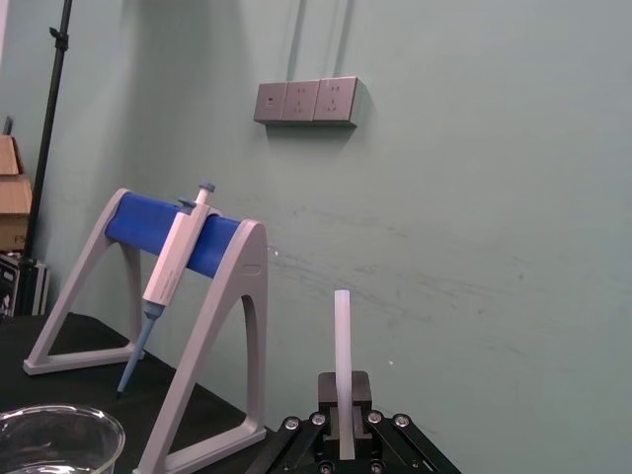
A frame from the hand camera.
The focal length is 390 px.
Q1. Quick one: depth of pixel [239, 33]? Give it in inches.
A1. 39.4 inches

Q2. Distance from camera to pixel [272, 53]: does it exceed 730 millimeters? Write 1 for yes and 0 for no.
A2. 1

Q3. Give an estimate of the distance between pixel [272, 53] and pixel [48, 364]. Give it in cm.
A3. 78.4 centimeters

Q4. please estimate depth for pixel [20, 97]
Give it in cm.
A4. 188.0 centimeters

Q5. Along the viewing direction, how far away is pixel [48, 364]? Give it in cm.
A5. 53.6 centimeters

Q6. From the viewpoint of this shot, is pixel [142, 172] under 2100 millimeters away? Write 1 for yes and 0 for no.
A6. 1

